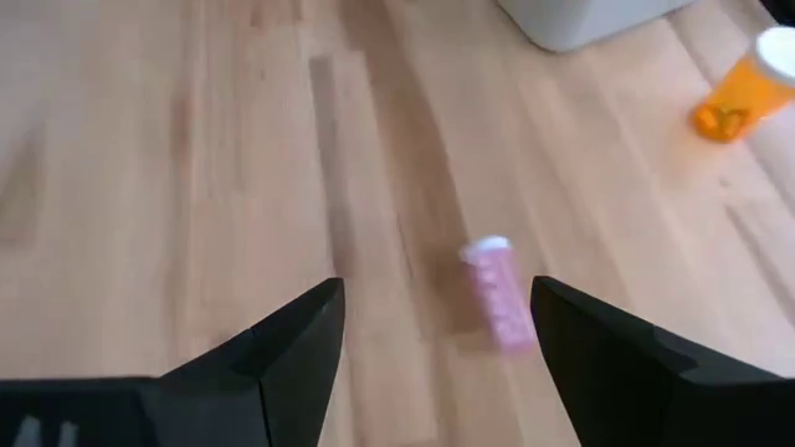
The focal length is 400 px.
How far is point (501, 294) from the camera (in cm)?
24.2
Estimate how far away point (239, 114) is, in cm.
29.5
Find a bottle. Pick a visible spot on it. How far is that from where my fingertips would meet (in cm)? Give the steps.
Where the fingertips would meet: pixel (443, 292), depth ~ 10.9 cm
Bottle: pixel (498, 294), depth ~ 24.2 cm
Ahead = object depth - fingertip depth = 24.2 - 10.9 = 13.3 cm
Right of the fingertips ~ 4.6 cm
Down from the fingertips ~ 2.4 cm
Distance = sqrt(ahead**2 + right**2 + down**2) = sqrt(13.3**2 + 4.6**2 + 2.4**2) = 14.3 cm
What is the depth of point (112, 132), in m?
0.286
